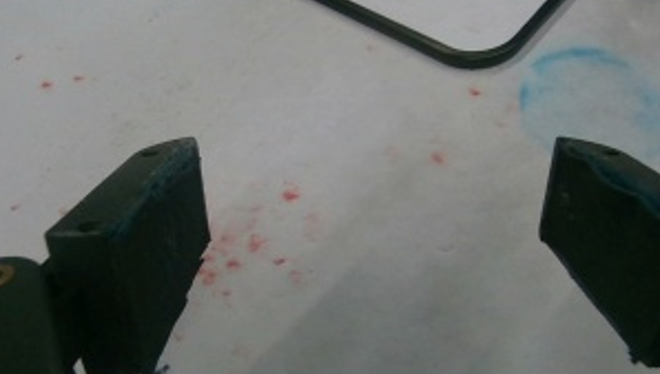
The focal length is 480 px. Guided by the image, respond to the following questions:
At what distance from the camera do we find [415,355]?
116mm

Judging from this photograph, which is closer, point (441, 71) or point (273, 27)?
point (441, 71)

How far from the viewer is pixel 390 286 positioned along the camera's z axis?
12.6cm

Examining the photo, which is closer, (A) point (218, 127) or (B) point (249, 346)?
(B) point (249, 346)

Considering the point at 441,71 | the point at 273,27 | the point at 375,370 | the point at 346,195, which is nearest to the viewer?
the point at 375,370

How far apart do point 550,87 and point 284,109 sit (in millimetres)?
87

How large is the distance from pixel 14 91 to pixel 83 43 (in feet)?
0.103

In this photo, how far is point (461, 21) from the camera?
0.556 feet

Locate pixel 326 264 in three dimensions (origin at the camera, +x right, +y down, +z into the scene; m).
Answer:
(-0.001, 0.021, 0.132)

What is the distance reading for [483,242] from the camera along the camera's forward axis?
0.421ft

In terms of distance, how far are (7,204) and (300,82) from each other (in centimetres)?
10.3

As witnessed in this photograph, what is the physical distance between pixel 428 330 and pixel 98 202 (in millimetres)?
80

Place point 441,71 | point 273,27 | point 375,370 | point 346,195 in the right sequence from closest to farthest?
point 375,370 → point 346,195 → point 441,71 → point 273,27

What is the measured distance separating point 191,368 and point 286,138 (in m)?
0.074

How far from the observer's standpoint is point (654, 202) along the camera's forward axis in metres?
0.075

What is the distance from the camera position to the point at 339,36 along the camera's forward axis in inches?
7.04

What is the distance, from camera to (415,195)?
0.456 ft

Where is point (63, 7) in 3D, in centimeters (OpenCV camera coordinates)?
(-11.3, -7.6, 21.1)

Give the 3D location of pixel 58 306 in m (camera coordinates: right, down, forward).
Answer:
(-0.039, 0.017, 0.071)

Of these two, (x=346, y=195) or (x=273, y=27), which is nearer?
(x=346, y=195)

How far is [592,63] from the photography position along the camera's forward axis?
0.156 meters

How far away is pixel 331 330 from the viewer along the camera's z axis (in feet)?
0.400

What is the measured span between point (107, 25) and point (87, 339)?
0.163 m
